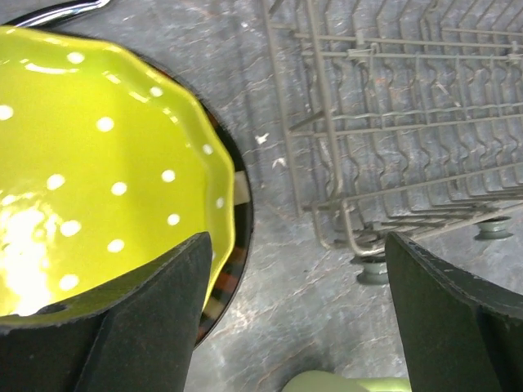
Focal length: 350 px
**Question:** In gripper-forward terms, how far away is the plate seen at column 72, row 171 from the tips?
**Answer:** 6 centimeters

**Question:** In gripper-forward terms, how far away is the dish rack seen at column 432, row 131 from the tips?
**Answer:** 21 centimeters

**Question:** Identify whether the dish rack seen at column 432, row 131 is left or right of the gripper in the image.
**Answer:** right

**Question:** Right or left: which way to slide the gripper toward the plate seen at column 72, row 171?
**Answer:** left

